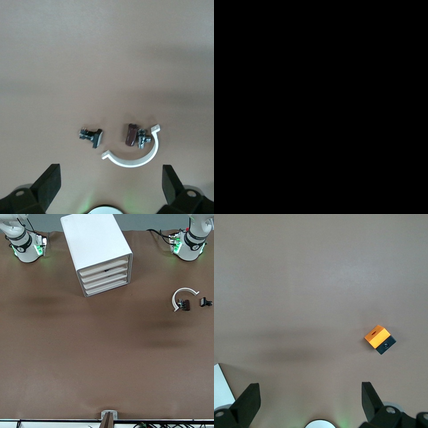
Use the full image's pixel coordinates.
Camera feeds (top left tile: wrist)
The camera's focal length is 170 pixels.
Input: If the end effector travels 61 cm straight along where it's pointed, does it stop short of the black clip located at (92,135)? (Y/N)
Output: N
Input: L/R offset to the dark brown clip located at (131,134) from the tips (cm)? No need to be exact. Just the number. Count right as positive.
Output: +4
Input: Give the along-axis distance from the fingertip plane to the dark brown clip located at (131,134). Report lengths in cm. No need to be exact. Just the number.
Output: 33
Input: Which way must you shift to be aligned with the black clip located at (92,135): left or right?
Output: left
